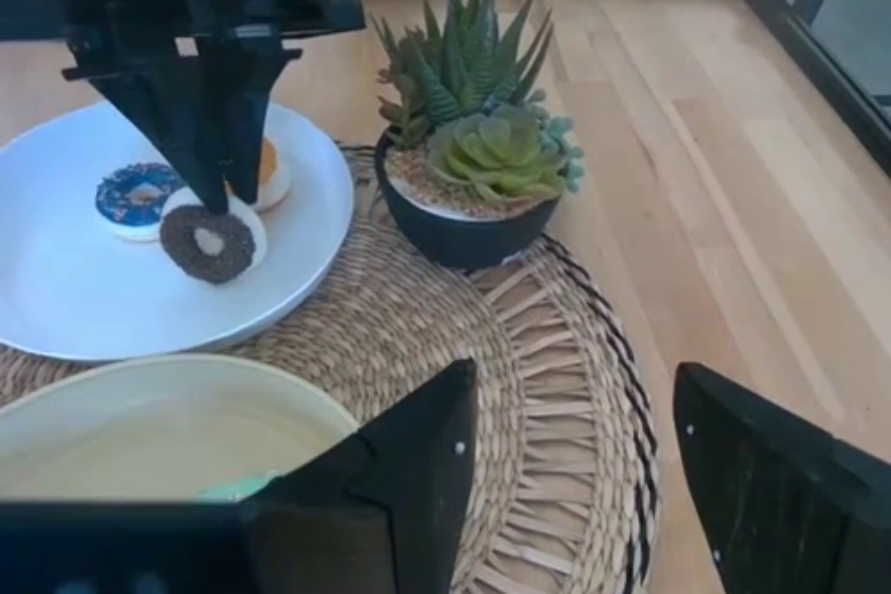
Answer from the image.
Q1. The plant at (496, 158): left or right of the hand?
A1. Left for the plant at (496, 158).

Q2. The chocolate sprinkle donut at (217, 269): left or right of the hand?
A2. Left for the chocolate sprinkle donut at (217, 269).

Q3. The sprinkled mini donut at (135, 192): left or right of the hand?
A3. Left for the sprinkled mini donut at (135, 192).

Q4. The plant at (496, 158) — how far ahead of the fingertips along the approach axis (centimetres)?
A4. 19.6 centimetres forward.

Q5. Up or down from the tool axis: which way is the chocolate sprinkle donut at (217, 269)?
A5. Move down.

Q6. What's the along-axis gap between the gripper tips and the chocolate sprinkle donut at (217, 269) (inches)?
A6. 7.4 inches in the pointing direction.

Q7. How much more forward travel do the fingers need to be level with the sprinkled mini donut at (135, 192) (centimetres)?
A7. About 22.1 centimetres.

